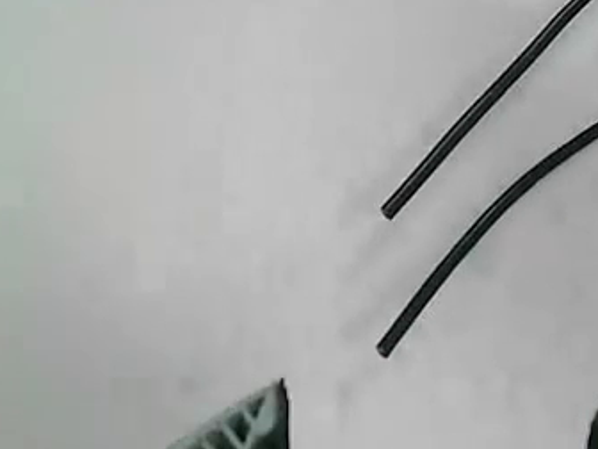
- How far off is the spot at pixel (180, 244) from the spot at pixel (2, 38)?
A. 0.039 m B. 0.024 m C. 0.064 m D. 0.103 m
- D. 0.103 m
- Report the depth difference of the spot at pixel (2, 38) with respect to the spot at pixel (442, 433).
A. 0.110 m B. 0.060 m C. 0.033 m
- B. 0.060 m
- the depth at the spot at pixel (287, 2)?
A. 0.194 m B. 0.273 m
- B. 0.273 m
- what is distance of the spot at pixel (180, 244) to the camera
A. 0.066 m B. 0.262 m C. 0.033 m D. 0.132 m
- B. 0.262 m
- the depth at the spot at pixel (344, 243)?
A. 0.252 m B. 0.534 m
- A. 0.252 m
- Checking: how far is the spot at pixel (385, 332) from my camera right now?
A. 0.028 m B. 0.118 m C. 0.057 m D. 0.243 m
- D. 0.243 m
